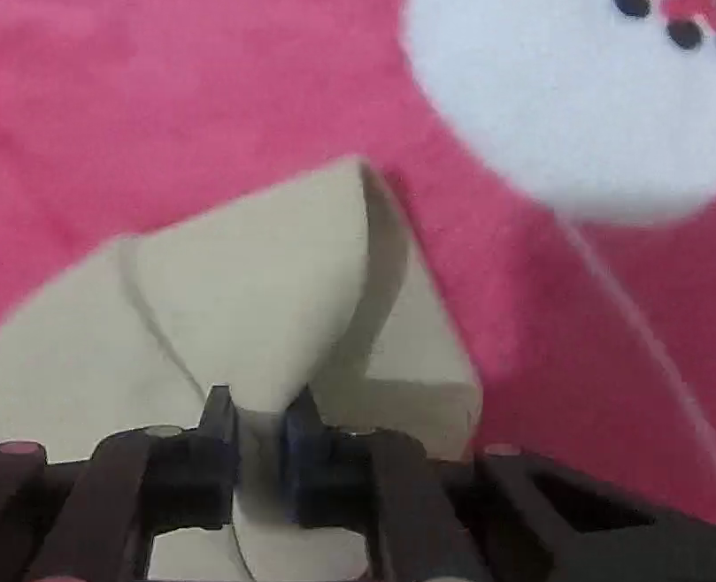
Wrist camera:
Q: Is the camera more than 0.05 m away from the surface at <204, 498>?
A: yep
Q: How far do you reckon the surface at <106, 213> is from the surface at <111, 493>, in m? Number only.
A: 0.138
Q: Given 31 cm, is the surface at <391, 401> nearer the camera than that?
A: yep
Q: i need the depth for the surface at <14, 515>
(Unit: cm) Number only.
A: 6.9
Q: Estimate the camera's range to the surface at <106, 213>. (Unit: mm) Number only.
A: 195
